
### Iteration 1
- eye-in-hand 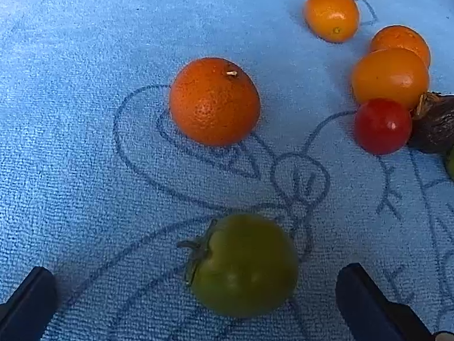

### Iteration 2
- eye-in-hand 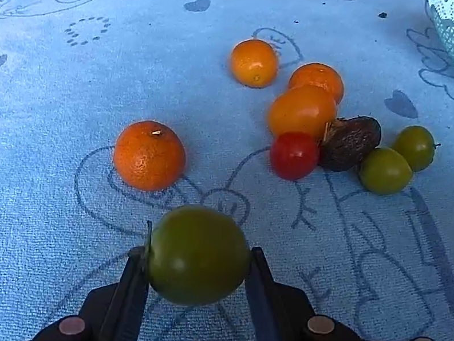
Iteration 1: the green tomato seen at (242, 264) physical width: 1.3 in
